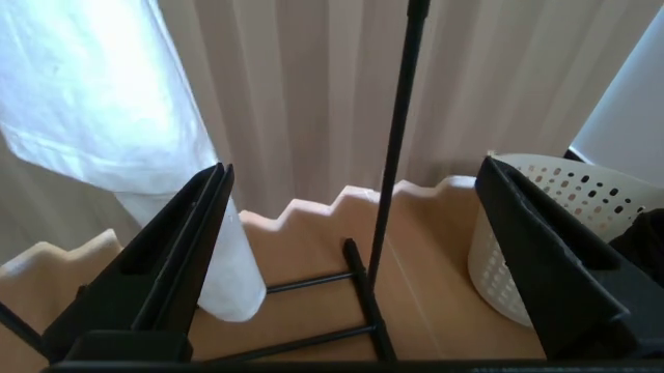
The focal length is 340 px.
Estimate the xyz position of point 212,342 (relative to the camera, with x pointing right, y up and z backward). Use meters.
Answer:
(-0.294, -0.400, -0.845)

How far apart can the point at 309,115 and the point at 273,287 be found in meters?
0.490

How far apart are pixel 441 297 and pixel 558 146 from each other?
0.809 metres

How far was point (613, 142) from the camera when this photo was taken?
3.824 ft

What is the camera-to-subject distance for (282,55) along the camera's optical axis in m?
0.829

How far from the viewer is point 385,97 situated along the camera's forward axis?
3.147 ft

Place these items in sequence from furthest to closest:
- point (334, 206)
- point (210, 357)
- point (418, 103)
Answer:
point (334, 206) > point (418, 103) > point (210, 357)

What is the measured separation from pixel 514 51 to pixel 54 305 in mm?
1436

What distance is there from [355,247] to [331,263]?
0.089 meters

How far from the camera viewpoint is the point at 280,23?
77.6 cm

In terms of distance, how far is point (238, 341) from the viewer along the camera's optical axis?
849 mm

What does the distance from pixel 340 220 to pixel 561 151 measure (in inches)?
36.25

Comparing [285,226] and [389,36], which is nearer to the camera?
[389,36]

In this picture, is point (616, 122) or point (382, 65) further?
point (616, 122)

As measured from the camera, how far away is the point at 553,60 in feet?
3.307

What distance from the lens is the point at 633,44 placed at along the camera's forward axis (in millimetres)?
1039

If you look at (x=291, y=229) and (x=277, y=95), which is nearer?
(x=277, y=95)

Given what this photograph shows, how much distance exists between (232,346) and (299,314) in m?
0.182

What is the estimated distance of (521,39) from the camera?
0.930 meters

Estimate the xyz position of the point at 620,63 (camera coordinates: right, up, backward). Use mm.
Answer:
(931, 383, -1081)

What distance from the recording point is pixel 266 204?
1.091 meters

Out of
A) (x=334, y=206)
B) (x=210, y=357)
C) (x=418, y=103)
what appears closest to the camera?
(x=210, y=357)

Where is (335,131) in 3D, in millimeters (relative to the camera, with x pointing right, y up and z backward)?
(18, 154, -987)
